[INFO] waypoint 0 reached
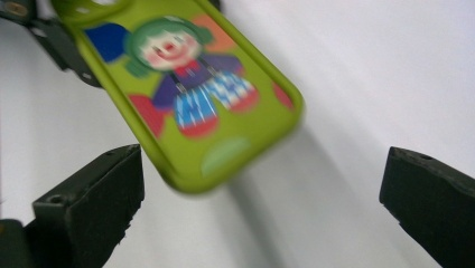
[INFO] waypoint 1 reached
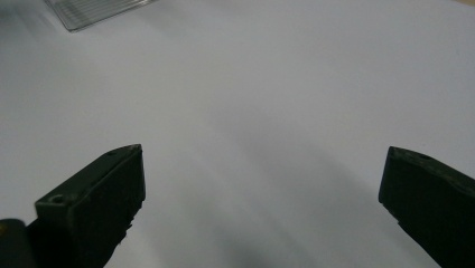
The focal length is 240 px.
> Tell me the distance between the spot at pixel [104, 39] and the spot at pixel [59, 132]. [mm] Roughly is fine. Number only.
135
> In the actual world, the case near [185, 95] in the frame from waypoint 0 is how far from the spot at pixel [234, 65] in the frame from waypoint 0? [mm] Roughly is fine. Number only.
30
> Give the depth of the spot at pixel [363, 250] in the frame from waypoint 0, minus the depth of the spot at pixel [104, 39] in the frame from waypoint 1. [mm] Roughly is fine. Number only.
-122
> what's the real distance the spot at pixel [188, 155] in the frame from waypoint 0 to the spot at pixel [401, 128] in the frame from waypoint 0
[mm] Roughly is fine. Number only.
177
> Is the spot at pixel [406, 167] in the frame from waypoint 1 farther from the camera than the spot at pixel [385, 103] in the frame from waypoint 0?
No.
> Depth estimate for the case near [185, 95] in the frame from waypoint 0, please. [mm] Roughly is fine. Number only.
115
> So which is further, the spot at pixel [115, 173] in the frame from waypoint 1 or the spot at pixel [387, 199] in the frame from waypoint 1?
spot at pixel [387, 199] in the frame from waypoint 1
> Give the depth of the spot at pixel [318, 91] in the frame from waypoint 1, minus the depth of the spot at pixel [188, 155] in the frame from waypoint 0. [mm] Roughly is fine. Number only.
105
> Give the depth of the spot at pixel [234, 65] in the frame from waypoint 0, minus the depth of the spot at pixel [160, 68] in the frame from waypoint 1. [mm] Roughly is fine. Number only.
-116
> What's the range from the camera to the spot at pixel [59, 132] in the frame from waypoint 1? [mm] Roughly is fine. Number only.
196
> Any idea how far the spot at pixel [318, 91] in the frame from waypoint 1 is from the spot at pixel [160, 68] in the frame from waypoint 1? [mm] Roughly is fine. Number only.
151
